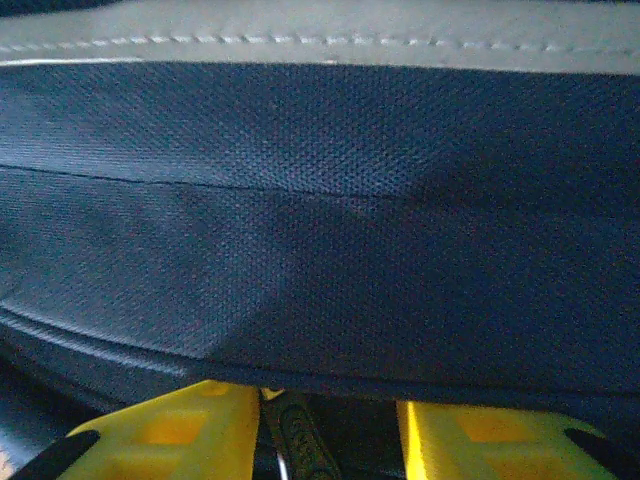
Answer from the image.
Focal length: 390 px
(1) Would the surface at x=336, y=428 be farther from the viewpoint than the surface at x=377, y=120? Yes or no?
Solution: Yes.
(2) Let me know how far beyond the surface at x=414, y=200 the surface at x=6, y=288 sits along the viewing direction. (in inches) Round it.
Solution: 1 in.
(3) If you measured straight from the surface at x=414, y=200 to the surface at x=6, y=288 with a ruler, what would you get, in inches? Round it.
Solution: 4 in.
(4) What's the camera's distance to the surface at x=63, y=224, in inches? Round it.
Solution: 3 in.
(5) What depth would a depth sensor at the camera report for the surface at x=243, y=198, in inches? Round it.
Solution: 3 in.
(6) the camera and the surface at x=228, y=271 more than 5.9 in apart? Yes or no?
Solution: No.
